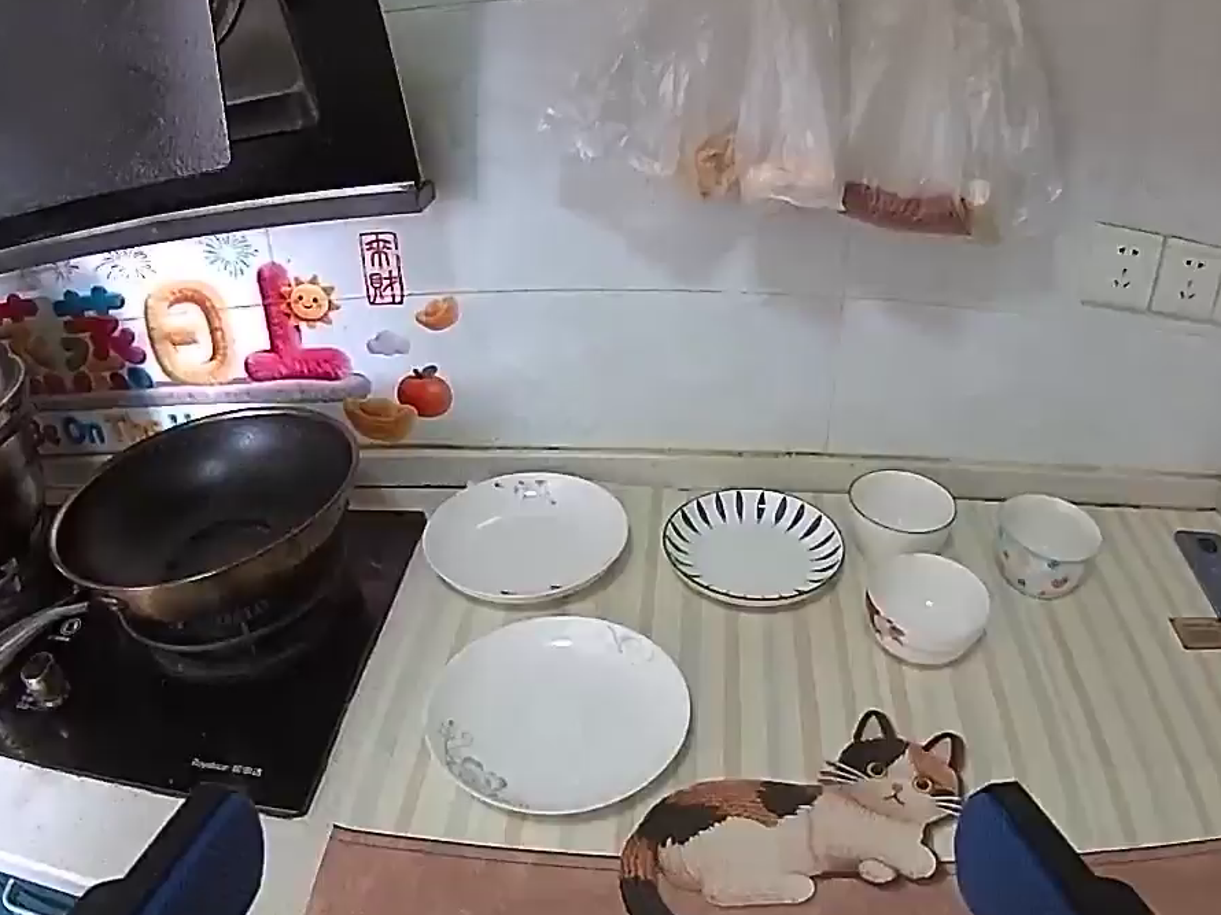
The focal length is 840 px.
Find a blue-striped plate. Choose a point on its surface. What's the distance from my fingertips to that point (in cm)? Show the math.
Where the fingertips would meet: at (603, 755), depth ≈ 13.1 cm
Blue-striped plate: at (753, 545), depth ≈ 81.4 cm
Forward = object depth - fingertip depth = 81.4 - 13.1 = 68.3 cm
Right of the fingertips ≈ 14.6 cm
Down from the fingertips ≈ -2.7 cm
Total distance = √(forward² + right² + down²) = √(68.3² + 14.6² + (-2.7)²) = 69.9 cm
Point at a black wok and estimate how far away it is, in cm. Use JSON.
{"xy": [207, 515], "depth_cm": 75.5}
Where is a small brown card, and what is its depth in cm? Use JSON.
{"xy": [1202, 634], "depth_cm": 67.4}
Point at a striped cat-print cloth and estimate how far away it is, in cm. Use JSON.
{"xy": [1083, 707], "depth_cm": 62.3}
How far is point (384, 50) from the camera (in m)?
0.540
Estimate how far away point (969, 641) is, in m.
0.648
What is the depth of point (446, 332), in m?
0.820
